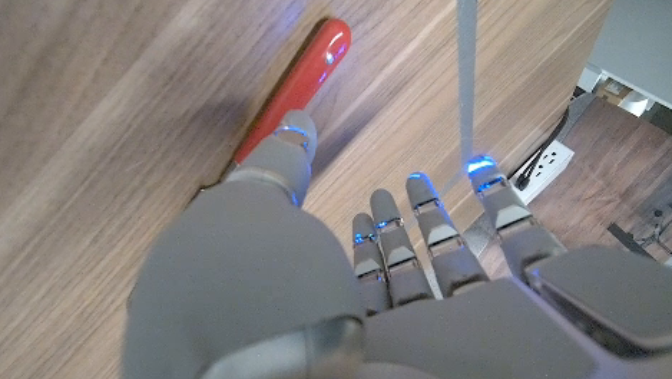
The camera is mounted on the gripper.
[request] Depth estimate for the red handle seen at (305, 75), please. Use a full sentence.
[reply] The scene depth at the red handle seen at (305, 75) is 170 millimetres.
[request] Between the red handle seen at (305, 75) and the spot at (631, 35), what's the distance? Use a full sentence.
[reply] Taking depth into account, the red handle seen at (305, 75) and the spot at (631, 35) are 1902 millimetres apart.
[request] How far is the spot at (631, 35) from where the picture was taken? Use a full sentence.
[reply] The z-distance from the camera to the spot at (631, 35) is 1456 millimetres.
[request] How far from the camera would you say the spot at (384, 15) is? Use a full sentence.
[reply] The distance from the camera to the spot at (384, 15) is 194 millimetres.
